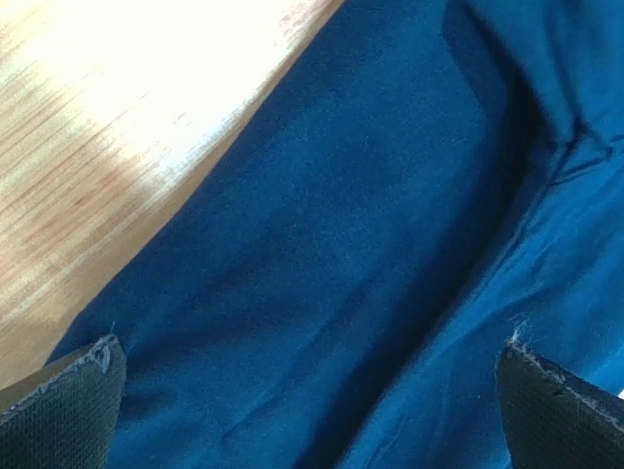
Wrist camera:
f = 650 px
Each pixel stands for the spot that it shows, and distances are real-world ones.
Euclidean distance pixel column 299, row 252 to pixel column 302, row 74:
43 millimeters
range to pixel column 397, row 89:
168 millimeters
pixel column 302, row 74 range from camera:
156 millimeters
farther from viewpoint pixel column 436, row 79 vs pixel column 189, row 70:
pixel column 436, row 79
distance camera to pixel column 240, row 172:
155 millimeters
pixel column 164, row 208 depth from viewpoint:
149 millimeters
